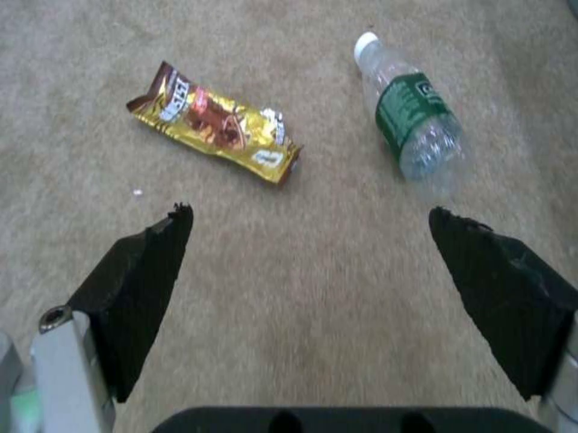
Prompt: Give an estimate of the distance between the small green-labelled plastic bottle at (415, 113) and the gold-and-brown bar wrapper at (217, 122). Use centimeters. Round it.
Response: 21 cm.

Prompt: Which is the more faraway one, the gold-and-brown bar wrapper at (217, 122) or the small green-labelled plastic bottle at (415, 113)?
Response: The gold-and-brown bar wrapper.

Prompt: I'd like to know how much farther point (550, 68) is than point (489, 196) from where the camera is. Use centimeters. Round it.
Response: 8 cm.

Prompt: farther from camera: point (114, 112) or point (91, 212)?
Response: Point (114, 112).

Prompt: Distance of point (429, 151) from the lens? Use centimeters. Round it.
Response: 25 cm.

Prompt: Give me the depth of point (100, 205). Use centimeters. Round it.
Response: 30 cm.

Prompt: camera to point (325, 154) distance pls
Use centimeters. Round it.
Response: 32 cm.

